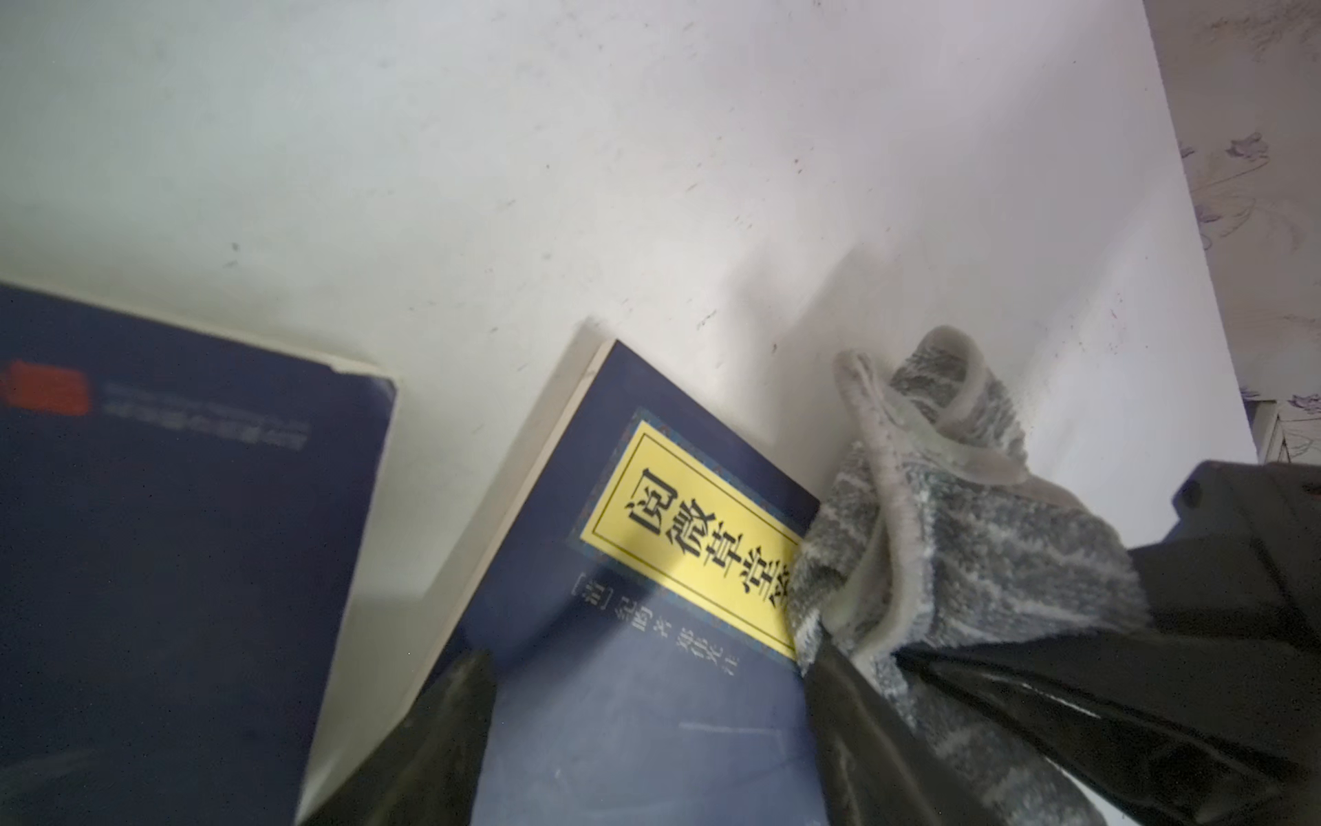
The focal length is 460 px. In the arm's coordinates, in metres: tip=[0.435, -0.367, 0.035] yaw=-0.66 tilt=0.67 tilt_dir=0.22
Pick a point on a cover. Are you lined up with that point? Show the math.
Cover: pixel (557, 587)
Going straight down, the gripper lands at: (610, 622)
Gap right in the picture ≈ -0.014 m
Gap up in the picture ≈ 0.010 m
Picture right, in the arm's axes = (cos(yaw), sin(yaw)) = (cos(-0.66), sin(-0.66)) = (0.790, -0.613)
Picture up, in the arm's axes = (-sin(yaw), cos(yaw)) = (0.613, 0.790)
Move = gap right · picture right + gap up · picture up = -0.014 · (0.790, -0.613) + 0.010 · (0.613, 0.790) = (-0.005, 0.016) m
Goal = tip + move = (0.435, -0.367) + (-0.005, 0.016) = (0.430, -0.351) m
Distance to move = √((-0.005)² + 0.016²) = 0.017 m
Lined up (within 0.02 m)? 0.017 < 0.02, so yes
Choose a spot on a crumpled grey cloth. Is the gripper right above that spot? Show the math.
Crumpled grey cloth: pixel (966, 537)
Going straight down, the gripper lands at: (610, 622)
Gap right in the picture ≈ 0.092 m
Gap up in the picture ≈ 0.017 m
Picture right, in the arm's axes = (cos(yaw), sin(yaw)) = (cos(-0.66), sin(-0.66)) = (0.790, -0.613)
Picture up, in the arm's axes = (-sin(yaw), cos(yaw)) = (0.613, 0.790)
Move = gap right · picture right + gap up · picture up = 0.092 · (0.790, -0.613) + 0.017 · (0.613, 0.790) = (0.083, -0.043) m
Goal = tip + move = (0.435, -0.367) + (0.083, -0.043) = (0.518, -0.410) m
Distance to move = √(0.083² + (-0.043)²) = 0.093 m
Lined up (within 0.02 m)? 0.093 ≥ 0.02, so no
